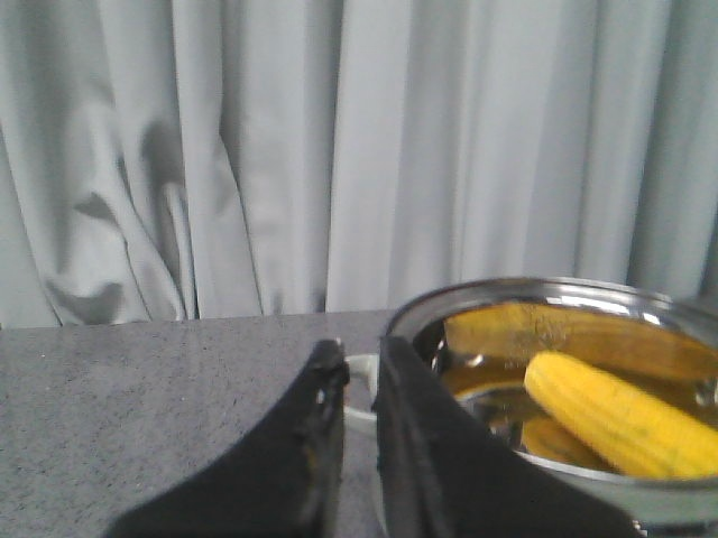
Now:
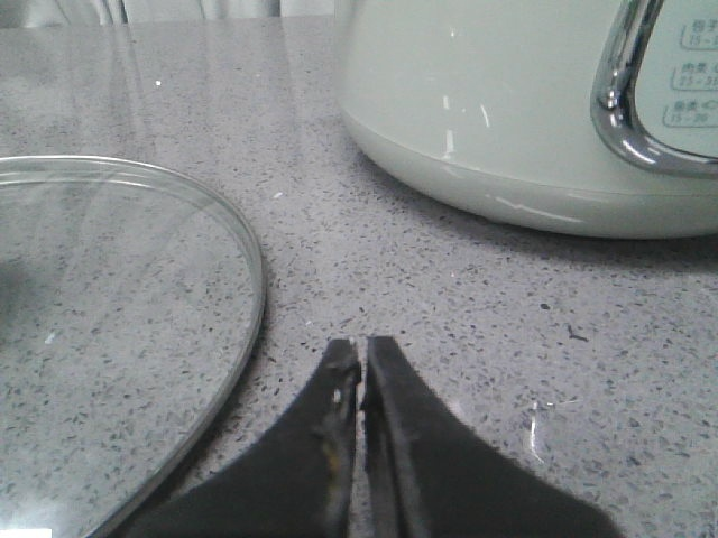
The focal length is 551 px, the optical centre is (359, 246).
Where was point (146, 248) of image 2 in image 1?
out of view
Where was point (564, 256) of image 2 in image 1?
out of view
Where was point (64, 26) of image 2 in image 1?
[146, 322]
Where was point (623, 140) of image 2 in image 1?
out of view
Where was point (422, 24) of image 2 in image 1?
hidden
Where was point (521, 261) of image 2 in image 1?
out of view
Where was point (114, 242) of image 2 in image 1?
out of view
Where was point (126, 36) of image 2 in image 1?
[197, 339]
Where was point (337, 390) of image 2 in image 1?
on the gripper
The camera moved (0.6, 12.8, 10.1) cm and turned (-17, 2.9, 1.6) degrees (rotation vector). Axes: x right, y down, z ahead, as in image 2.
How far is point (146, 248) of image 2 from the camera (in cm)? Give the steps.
Match in image 1: out of view, so can't triangulate
Depth ≈ 24.2 cm
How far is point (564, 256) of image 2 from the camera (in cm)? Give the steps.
Match in image 1: out of view, so can't triangulate
Depth ≈ 23.3 cm
